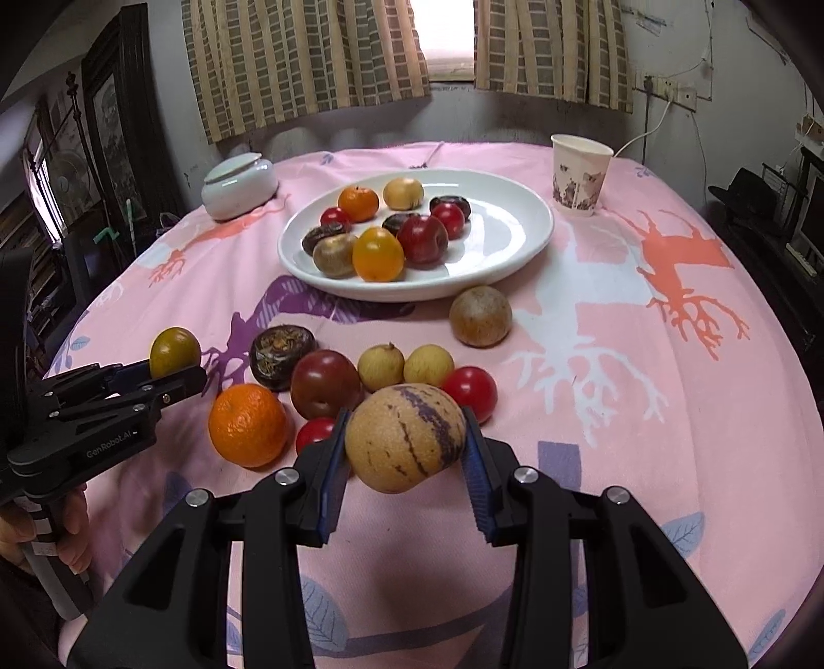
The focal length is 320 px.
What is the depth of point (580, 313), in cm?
20.1
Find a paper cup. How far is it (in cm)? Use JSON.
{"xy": [582, 161], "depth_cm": 25.0}
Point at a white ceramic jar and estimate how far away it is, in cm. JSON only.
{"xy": [244, 182], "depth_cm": 40.6}
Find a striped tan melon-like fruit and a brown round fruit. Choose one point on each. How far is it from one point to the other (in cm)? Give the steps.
Striped tan melon-like fruit: pixel (405, 435), depth ~ 8.8 cm
Brown round fruit: pixel (479, 312), depth ~ 18.5 cm
Difference in the image plane ~ 6.1 cm
Depth difference = 18.5 - 8.8 = 9.7 cm
Straight-line distance = sqrt(difference in the image plane**2 + depth difference**2) = sqrt(6.1**2 + 9.7**2) = 11.5 cm
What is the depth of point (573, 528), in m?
0.061
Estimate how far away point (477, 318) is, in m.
0.185
